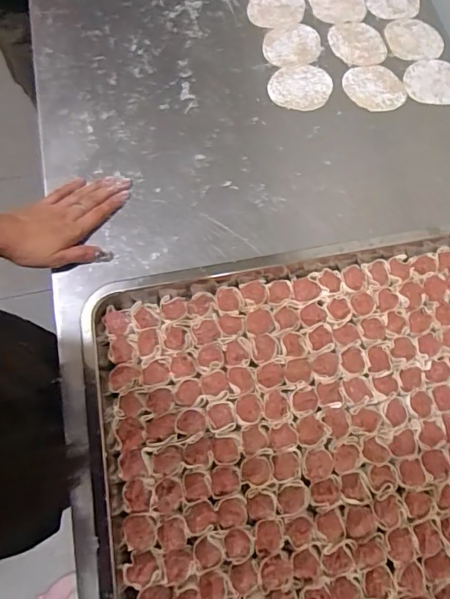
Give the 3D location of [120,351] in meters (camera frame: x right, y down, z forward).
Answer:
(-0.107, 0.052, 0.519)

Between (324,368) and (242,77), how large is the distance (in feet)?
1.372

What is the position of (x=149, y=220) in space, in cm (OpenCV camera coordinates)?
(-9.3, -10.0, 60.0)

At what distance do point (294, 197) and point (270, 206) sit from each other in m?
0.033

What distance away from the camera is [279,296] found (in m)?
0.531

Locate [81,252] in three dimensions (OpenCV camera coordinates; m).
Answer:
(-0.164, -0.056, 0.567)

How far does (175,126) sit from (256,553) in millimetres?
507

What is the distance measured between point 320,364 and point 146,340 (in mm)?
186

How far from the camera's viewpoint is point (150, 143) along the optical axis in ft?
2.066

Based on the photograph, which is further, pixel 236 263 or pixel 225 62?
pixel 225 62

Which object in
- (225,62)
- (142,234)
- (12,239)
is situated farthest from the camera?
(225,62)

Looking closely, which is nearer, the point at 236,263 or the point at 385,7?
the point at 236,263

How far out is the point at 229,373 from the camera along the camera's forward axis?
0.511 m

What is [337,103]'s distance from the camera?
2.085ft

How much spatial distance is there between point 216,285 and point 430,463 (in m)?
0.286

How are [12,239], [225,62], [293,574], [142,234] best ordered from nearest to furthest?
1. [293,574]
2. [12,239]
3. [142,234]
4. [225,62]

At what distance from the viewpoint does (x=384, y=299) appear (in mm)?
527

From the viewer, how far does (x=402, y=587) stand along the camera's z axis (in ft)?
1.471

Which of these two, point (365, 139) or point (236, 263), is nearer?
point (236, 263)

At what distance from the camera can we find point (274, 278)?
54.3 centimetres

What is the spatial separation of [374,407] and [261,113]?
1.333ft

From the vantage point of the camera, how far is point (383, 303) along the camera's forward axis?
1.724 ft

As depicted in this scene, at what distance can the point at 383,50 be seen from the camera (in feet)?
2.156
